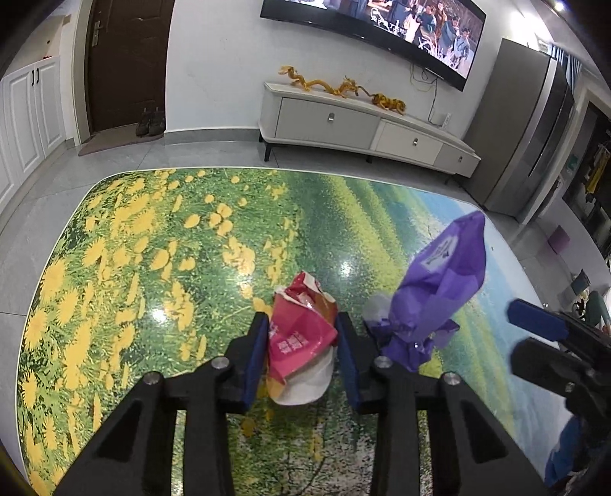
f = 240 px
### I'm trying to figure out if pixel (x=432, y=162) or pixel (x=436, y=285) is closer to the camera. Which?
pixel (x=436, y=285)

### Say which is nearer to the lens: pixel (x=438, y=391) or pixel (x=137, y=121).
pixel (x=438, y=391)

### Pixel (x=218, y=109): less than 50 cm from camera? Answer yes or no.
no

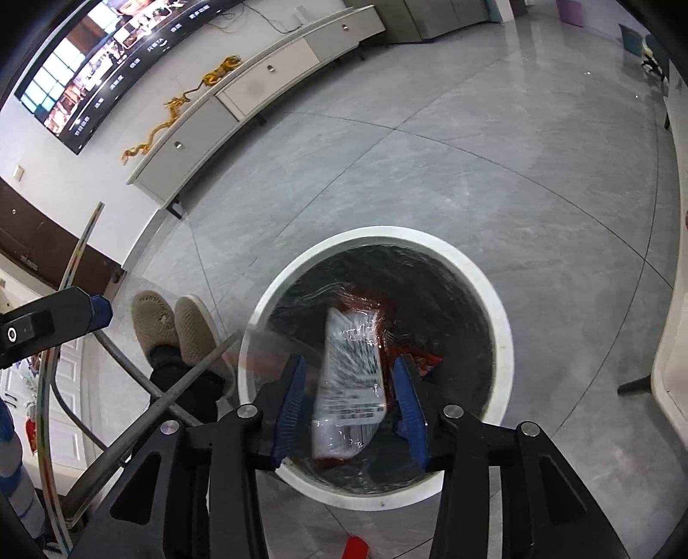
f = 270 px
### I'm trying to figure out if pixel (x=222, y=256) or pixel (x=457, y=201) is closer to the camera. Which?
pixel (x=457, y=201)

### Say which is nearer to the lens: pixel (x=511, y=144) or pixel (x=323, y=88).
pixel (x=511, y=144)

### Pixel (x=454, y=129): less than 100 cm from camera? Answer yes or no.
yes

